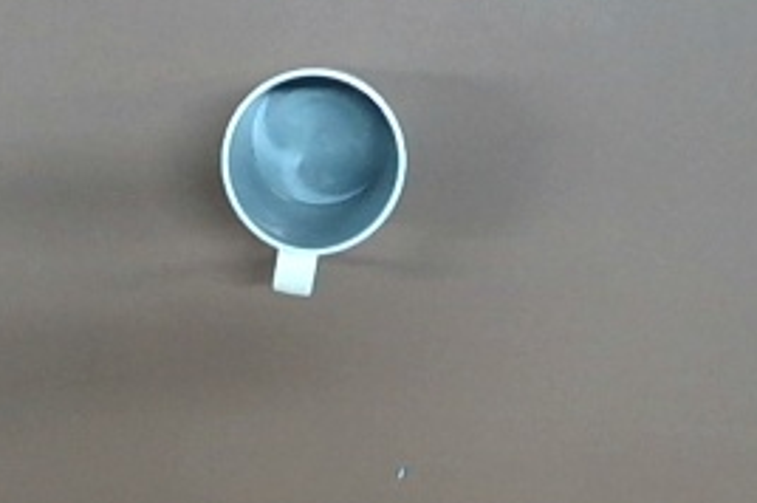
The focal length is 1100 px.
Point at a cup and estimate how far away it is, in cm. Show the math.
Pixel: (312, 154)
Edges: (272, 81), (356, 244)
Apparent size = sqrt((356 - 272)^2 + (244 - 81)^2) = 183 px
Real size ≈ 9.5 cm
Distance = focal length * real size / apparent size = 1100 * 9.5 / 183 = 57.1 cm
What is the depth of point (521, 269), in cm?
58.7
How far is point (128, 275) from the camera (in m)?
0.59
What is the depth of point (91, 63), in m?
0.57
